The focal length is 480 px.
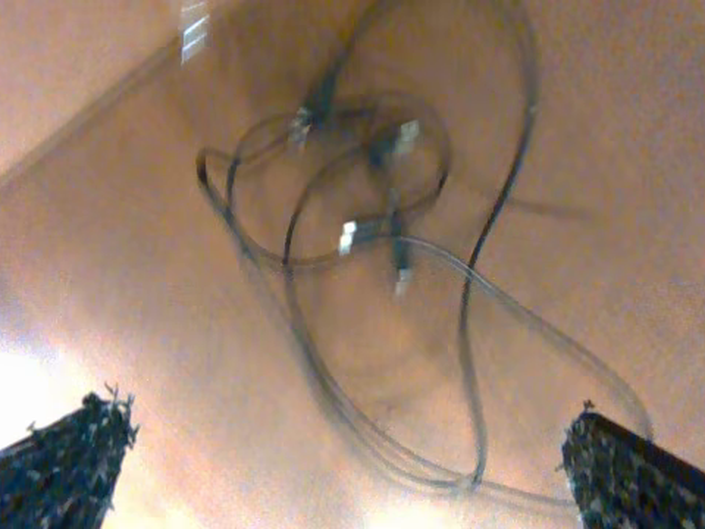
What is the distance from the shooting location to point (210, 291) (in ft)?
1.09

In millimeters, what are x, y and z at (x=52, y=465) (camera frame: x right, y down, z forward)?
(-47, 32, 75)

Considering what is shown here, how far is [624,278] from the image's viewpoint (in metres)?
0.32

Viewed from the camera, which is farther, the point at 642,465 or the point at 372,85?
the point at 372,85

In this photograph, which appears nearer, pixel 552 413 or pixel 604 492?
pixel 604 492

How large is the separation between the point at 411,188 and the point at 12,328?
299 millimetres

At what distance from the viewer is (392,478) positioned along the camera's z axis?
1.086 feet

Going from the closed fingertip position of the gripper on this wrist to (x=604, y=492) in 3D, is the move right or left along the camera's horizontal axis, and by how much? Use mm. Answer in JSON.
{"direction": "right", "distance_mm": 48}

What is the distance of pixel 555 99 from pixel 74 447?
1.107ft

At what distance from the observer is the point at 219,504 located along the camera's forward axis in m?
0.34

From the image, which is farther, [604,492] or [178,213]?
[178,213]

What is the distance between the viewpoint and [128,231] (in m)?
0.33

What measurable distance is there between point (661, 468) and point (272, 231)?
0.28 metres

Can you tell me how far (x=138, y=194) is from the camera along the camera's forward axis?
0.33 metres

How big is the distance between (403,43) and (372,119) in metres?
0.06

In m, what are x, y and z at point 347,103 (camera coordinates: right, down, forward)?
(-0.004, -0.110, 0.326)

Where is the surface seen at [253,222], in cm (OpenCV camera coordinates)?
(-6.8, -2.9, 33.0)

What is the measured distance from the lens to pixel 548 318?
1.068 ft

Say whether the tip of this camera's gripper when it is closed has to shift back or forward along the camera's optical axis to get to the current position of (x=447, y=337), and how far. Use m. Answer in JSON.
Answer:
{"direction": "forward", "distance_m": 0.232}

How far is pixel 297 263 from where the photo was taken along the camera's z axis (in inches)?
12.98

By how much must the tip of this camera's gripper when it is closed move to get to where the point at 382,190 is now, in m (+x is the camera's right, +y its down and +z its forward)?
(0.021, -0.085, 0.232)

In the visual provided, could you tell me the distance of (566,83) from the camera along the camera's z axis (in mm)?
322

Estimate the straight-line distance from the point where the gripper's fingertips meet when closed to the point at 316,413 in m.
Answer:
0.25

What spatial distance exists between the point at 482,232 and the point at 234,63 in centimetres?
20.6
